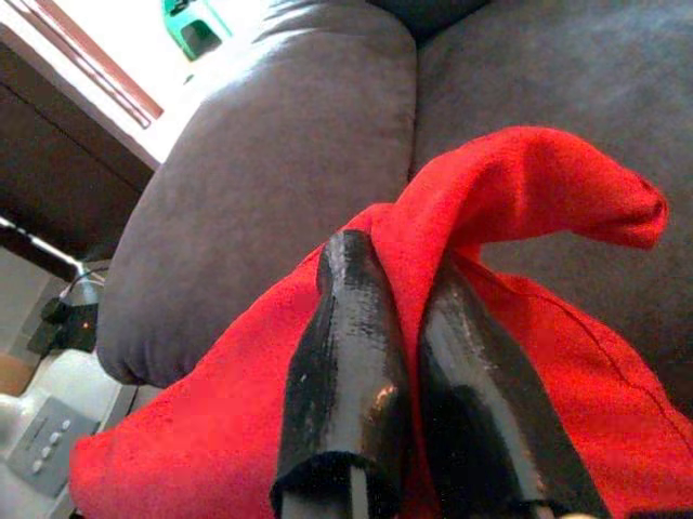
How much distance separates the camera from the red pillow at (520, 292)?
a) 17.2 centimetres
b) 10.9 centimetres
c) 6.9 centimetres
b) 10.9 centimetres
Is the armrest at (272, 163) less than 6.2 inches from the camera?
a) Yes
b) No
b) No
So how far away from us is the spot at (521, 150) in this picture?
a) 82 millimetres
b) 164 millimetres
a) 82 millimetres
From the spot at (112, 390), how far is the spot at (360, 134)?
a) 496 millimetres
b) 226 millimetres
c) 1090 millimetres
a) 496 millimetres
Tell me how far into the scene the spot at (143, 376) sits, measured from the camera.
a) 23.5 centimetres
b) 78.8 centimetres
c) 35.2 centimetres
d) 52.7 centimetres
c) 35.2 centimetres
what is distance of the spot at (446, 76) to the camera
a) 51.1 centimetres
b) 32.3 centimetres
a) 51.1 centimetres
